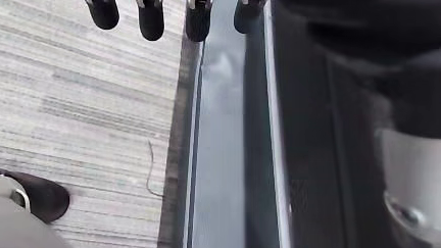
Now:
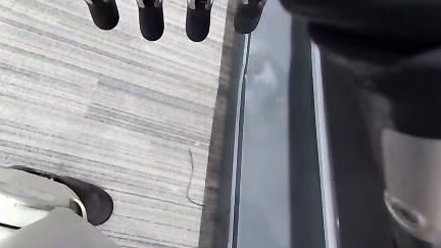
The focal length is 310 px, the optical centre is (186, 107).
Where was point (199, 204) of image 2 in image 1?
[159, 195]
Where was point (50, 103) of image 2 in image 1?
[0, 97]
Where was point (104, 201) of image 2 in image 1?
[60, 196]
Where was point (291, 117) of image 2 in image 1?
[246, 107]
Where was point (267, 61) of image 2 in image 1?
[223, 52]
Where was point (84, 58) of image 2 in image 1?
[37, 50]
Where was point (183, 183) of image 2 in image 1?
[143, 175]
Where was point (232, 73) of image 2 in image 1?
[191, 65]
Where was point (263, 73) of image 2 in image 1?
[219, 64]
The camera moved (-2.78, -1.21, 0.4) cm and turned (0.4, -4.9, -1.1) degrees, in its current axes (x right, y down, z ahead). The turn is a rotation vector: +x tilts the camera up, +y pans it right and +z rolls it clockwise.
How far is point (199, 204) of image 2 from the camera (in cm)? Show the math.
Match in image 1: (159, 195)
Lens distortion: small
Without the rotation = (159, 195) rotated by (-0.4, 4.9, 1.1) degrees = (184, 197)
Parallax in x = 184 − 199 = -15 px
Pixels from centre = 184 − 186 = -2 px
Depth = (focal length × move right − pixels from centre × move ahead) / parallax = (310 × (-2.78) − (-2) × 0.4) / (-15) = (-861.8 − (-0.8)) / (-15) = -861 / (-15) = 57.4 cm
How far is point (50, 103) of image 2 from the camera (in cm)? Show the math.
Match in image 1: (0, 97)
Lens distortion: small
Without the rotation = (0, 97) rotated by (-0.4, 4.9, 1.1) degrees = (35, 96)
Parallax in x = 35 − 50 = -15 px
Pixels from centre = 35 − 186 = -151 px
Depth = (focal length × move right − pixels from centre × move ahead) / parallax = (310 × (-2.78) − (-151) × 0.4) / (-15) = (-861.8 − (-60.4)) / (-15) = -801.4 / (-15) = 53.4 cm
